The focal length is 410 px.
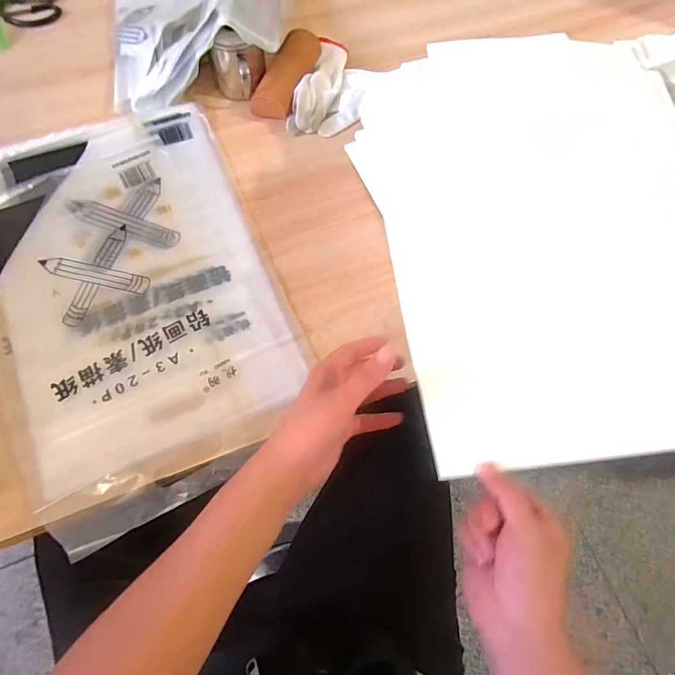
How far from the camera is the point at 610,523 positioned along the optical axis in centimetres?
121.4

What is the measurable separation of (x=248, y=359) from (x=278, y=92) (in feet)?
1.367

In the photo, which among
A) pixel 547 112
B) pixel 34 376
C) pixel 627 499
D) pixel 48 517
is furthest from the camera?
pixel 627 499

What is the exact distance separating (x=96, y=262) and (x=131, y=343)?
0.425 ft

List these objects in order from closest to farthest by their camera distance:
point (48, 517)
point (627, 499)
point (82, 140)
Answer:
point (48, 517)
point (82, 140)
point (627, 499)

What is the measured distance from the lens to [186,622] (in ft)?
0.944

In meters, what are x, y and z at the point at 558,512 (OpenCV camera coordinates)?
(0.662, 0.523, 1.244)

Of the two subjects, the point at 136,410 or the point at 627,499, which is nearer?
the point at 136,410

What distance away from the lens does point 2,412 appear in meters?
0.477

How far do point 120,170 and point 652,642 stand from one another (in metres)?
1.664

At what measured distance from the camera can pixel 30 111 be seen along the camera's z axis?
0.606m

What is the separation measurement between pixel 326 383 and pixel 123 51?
2.184 feet

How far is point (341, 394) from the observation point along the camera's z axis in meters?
0.320

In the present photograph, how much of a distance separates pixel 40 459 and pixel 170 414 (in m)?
0.145

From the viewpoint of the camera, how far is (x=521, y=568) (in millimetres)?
306

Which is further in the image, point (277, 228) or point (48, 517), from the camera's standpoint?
point (277, 228)

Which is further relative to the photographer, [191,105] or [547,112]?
[191,105]

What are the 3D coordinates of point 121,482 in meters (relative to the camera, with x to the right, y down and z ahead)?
(-0.236, 0.159, 0.454)

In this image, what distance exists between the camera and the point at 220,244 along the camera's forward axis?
573mm

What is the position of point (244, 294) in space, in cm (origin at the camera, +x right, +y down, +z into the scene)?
(-12.3, -5.7, 55.2)

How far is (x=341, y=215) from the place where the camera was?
600mm

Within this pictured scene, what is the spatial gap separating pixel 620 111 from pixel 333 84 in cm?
41.2

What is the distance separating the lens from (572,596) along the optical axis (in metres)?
1.166
